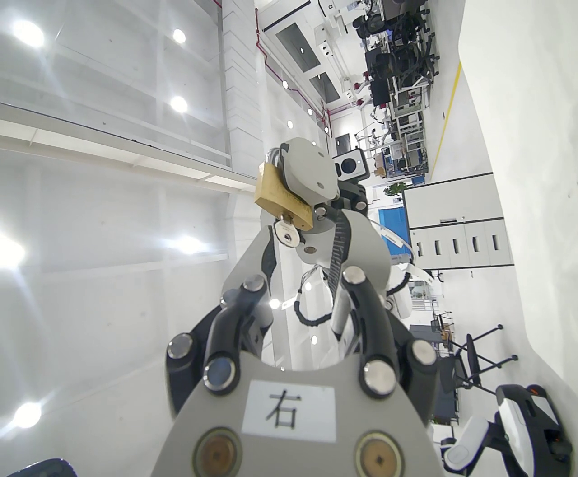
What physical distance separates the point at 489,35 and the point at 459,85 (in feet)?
11.338

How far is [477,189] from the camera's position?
5.677 ft

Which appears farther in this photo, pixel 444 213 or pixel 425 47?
pixel 425 47

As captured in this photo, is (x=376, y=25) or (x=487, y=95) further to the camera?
(x=376, y=25)

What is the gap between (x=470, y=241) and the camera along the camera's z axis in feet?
5.657

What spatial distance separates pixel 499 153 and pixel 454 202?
1.785 meters

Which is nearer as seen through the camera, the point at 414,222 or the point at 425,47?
the point at 414,222

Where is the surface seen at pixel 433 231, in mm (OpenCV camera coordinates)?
(1257, 58, 1863)

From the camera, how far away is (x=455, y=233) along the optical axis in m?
1.779

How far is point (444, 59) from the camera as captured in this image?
3.108 m

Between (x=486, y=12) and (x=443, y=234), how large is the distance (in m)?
1.915

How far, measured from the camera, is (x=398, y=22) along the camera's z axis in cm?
343.6

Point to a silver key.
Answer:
(286, 235)

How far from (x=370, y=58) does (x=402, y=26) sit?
903mm

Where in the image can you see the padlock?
(283, 198)

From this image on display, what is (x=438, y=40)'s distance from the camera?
3155 millimetres

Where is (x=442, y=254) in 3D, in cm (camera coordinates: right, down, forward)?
(131.2, 25.4, 182.4)

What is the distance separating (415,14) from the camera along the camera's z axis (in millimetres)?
3314

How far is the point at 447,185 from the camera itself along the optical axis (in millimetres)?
1831
